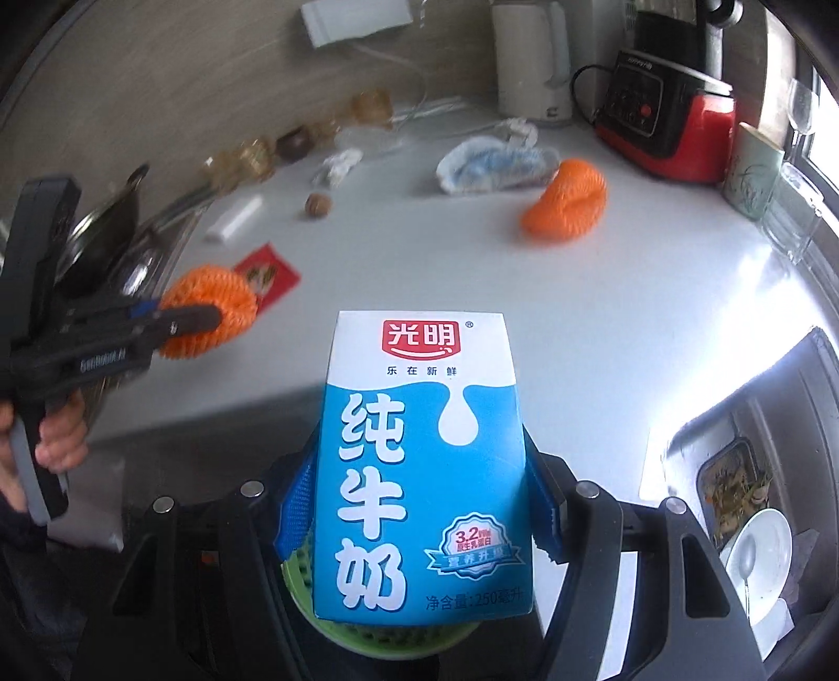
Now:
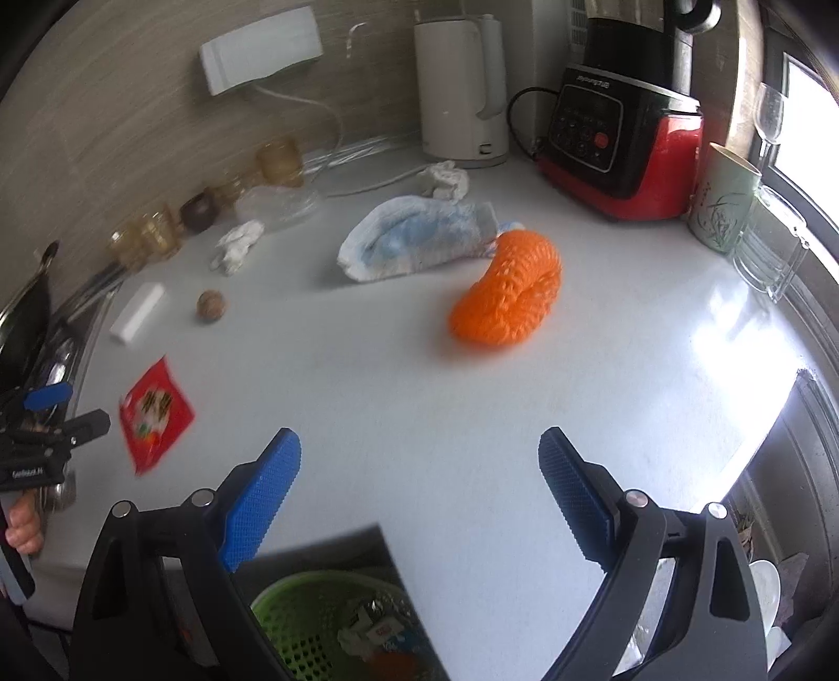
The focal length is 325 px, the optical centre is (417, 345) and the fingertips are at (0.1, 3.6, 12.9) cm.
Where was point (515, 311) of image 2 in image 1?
[570, 213]
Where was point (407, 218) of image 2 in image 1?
[489, 152]
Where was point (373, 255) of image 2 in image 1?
[461, 176]
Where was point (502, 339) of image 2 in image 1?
[560, 228]
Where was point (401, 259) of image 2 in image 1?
[484, 180]
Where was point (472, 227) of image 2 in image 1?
[541, 161]
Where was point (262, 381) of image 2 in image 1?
[367, 254]
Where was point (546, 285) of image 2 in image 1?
[595, 203]
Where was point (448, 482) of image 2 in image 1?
[517, 324]
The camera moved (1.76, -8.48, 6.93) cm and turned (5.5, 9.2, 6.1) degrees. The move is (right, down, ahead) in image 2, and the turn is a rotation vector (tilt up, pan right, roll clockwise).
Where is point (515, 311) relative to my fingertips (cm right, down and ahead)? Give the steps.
Same point in image 1: (570, 213)
Lens distortion: too large to triangulate
Depth ≈ 21.5 cm
Right of the camera ≈ 6.7 cm
Down from the camera ≈ -2.3 cm
Offset = (right, down, depth) - fingertips = (6.7, -2.3, 21.5) - (0.1, 3.6, 12.9) = (6.6, -5.9, 8.6) cm
Would closing now pinch that exact spot? no
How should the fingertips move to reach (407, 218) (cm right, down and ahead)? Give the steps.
Same point in image 1: (489, 152)
Lens distortion: too large to triangulate
Depth ≈ 31.6 cm
Right of the camera ≈ -1.1 cm
Down from the camera ≈ -13.1 cm
Offset = (right, down, depth) - fingertips = (-1.1, -13.1, 31.6) - (0.1, 3.6, 12.9) = (-1.2, -16.7, 18.7) cm
Would closing now pinch that exact spot? no
